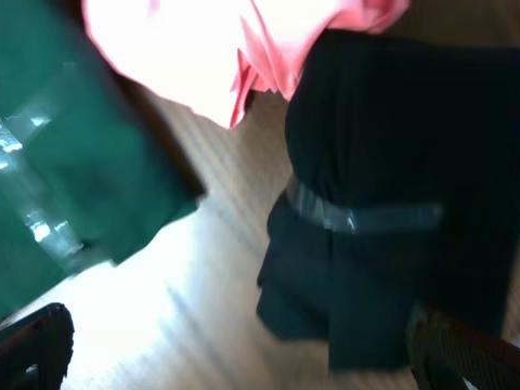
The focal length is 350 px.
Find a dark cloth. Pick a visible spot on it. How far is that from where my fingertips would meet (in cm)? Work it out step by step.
Where the fingertips would meet: at (228, 320), depth ≈ 9.5 cm
Dark cloth: at (416, 122), depth ≈ 16.0 cm
Ahead = object depth - fingertip depth = 16.0 - 9.5 = 6.5 cm
Right of the fingertips ≈ 8.5 cm
Down from the fingertips ≈ -6.7 cm
Total distance = sqrt(ahead^2 + right^2 + down^2) = sqrt(6.5^2 + 8.5^2 + (-6.7)^2) = 12.6 cm
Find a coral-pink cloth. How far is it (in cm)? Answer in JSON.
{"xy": [204, 49], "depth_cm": 17.3}
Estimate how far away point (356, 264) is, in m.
0.174
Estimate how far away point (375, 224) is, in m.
0.171
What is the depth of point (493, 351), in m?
0.064
